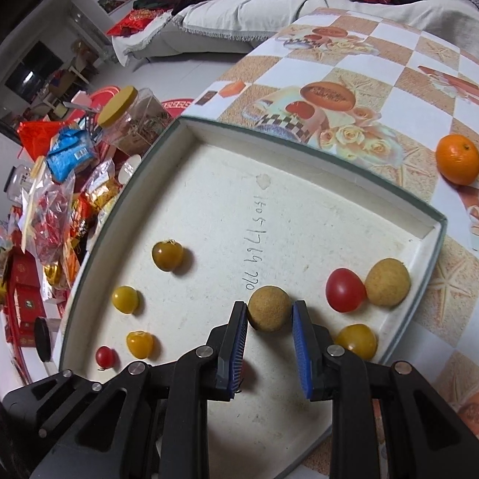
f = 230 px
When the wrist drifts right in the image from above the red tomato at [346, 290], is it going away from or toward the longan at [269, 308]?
away from
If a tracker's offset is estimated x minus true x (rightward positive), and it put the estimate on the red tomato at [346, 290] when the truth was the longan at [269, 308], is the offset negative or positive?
positive
